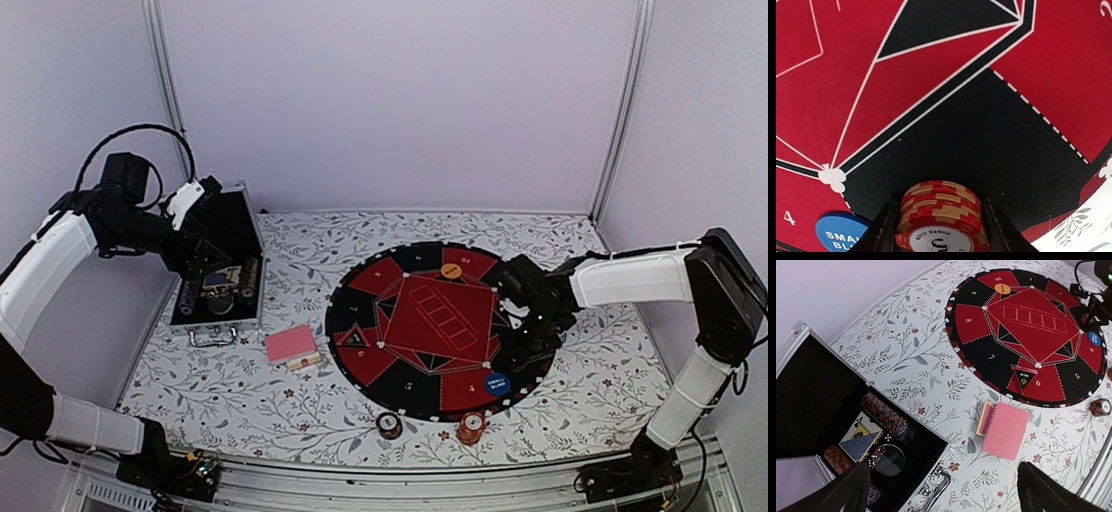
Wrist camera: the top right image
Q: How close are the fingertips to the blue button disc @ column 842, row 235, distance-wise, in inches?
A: 2.5
